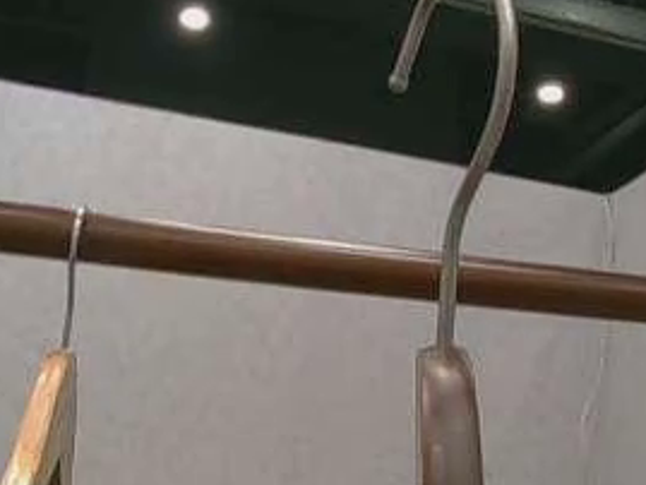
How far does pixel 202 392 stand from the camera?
1.13 m

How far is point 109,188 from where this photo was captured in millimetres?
1145

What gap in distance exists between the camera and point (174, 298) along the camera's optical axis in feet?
3.79

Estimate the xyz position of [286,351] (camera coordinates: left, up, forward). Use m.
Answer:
(0.042, -0.135, 1.154)

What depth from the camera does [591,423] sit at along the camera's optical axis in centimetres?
121.3

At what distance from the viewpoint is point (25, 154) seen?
3.737 feet

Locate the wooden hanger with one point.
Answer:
[455, 447]

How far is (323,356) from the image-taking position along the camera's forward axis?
1.16 metres

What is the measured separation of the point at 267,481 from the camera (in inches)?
44.38

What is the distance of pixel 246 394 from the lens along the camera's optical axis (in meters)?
1.14

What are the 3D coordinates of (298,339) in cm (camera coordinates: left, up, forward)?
(2.7, -12.0, 115.7)
